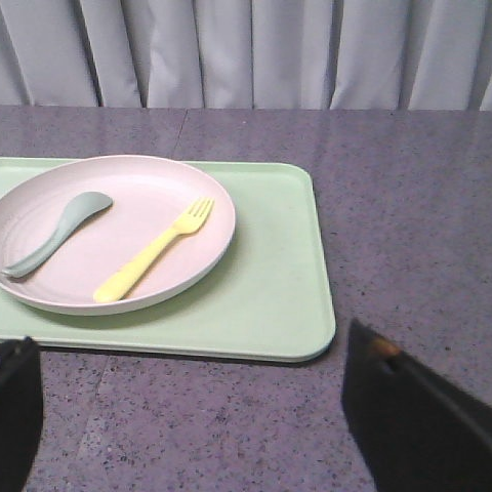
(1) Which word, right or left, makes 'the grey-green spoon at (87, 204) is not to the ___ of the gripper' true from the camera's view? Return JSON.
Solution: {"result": "right"}
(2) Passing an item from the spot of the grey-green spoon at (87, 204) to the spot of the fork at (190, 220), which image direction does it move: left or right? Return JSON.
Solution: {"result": "right"}
